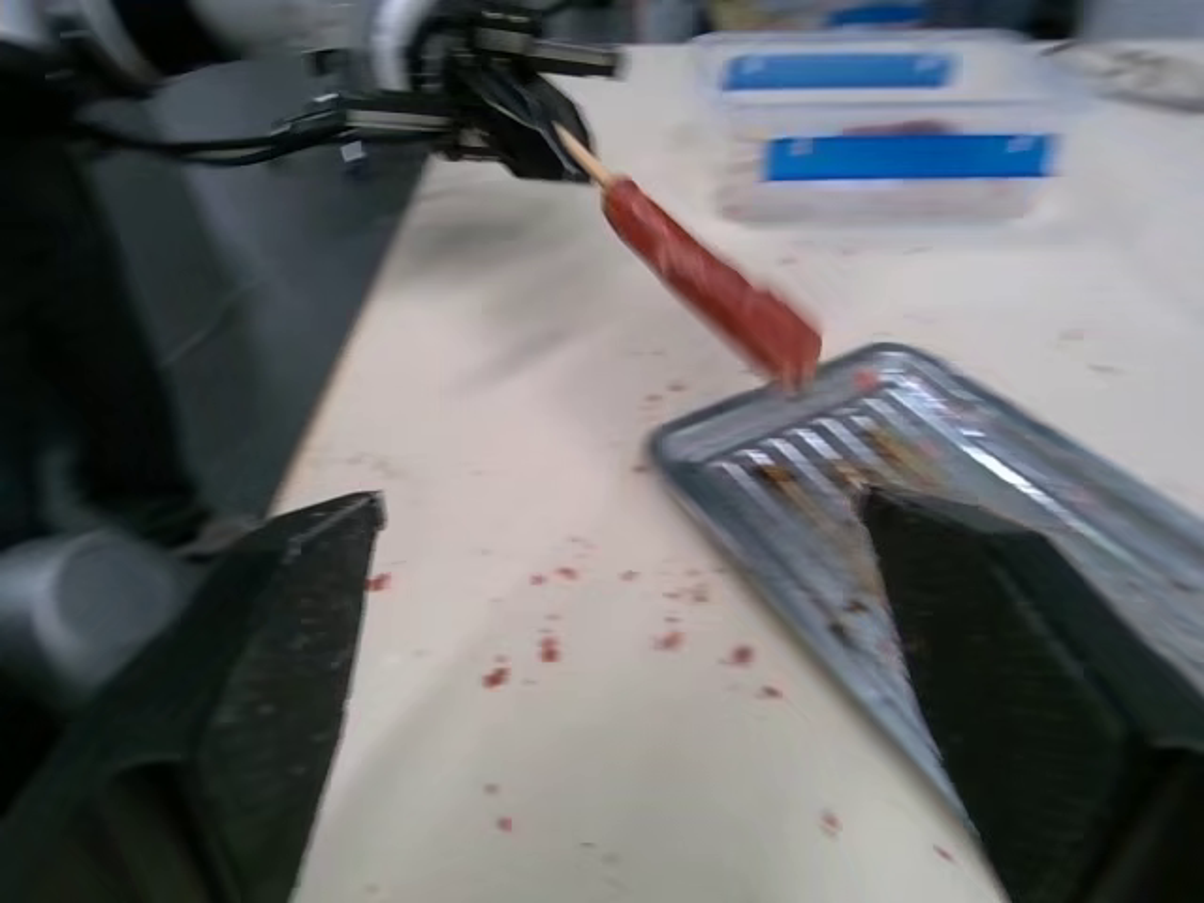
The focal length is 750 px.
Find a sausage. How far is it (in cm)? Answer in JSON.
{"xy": [708, 281], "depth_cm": 23.9}
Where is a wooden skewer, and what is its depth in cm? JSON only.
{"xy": [578, 151], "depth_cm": 29.8}
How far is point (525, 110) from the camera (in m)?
0.307
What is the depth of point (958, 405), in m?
0.293
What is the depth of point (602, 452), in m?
0.282
